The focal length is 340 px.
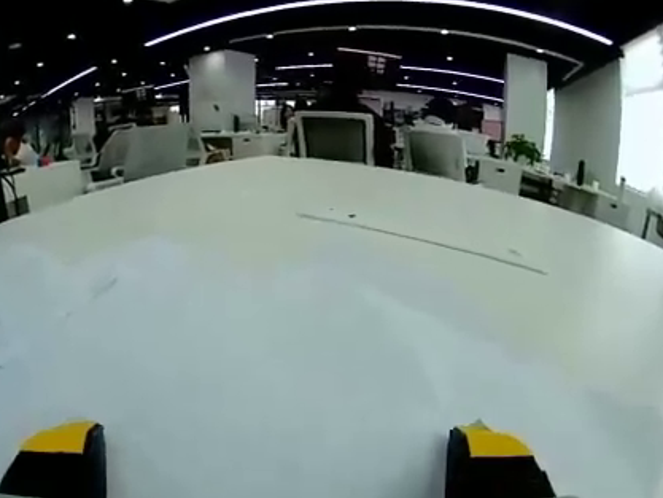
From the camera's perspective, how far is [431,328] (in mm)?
192

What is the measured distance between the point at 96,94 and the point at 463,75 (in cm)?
667.2

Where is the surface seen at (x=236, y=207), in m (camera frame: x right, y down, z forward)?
(-0.122, -0.055, 0.418)

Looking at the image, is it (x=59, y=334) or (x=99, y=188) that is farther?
(x=99, y=188)

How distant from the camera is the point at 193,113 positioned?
5201 millimetres

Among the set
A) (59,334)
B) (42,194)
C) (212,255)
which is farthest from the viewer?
(42,194)

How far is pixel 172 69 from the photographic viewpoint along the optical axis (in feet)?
16.293

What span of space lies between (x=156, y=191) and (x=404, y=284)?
0.462 metres

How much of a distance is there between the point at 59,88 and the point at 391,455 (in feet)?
22.831

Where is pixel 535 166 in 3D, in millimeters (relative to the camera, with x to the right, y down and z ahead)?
(2058, -855, 2835)

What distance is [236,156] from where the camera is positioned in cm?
345.0

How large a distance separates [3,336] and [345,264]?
0.260m

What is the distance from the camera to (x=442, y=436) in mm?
117

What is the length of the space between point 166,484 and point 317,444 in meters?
0.058

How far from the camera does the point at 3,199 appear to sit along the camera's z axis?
1.666ft

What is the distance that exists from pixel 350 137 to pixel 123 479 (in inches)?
73.42

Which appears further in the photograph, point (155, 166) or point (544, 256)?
point (155, 166)

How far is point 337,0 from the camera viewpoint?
10.701 ft

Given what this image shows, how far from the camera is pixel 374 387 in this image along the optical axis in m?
0.143

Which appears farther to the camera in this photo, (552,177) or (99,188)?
(552,177)

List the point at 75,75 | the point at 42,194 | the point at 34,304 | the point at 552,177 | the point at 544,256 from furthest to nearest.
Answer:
1. the point at 75,75
2. the point at 552,177
3. the point at 42,194
4. the point at 544,256
5. the point at 34,304

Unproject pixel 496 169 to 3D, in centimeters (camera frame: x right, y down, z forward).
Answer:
(145.4, -70.6, 261.4)

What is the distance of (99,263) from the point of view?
0.237m
